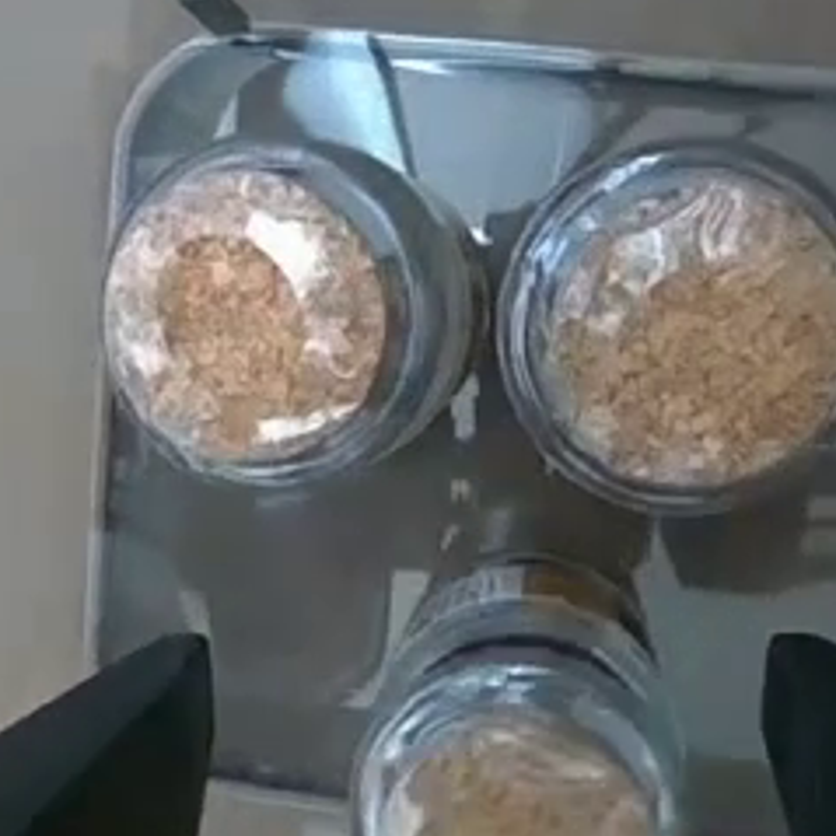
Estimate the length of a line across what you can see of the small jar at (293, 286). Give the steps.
Physical size ≈ 3.5 cm
Opposite edges: (293, 145), (293, 484)
Apparent size = 484 - 145 = 339 px
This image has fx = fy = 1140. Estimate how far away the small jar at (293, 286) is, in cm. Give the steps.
Depth = focal length * physical size / apparent size = 1140 * 3.5 / 339 = 11.8 cm
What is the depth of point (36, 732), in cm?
8.3
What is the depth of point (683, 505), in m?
0.12
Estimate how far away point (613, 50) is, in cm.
16.4
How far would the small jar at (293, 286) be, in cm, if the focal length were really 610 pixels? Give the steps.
Depth = focal length * physical size / apparent size = 610 * 3.5 / 339 = 6.3 cm
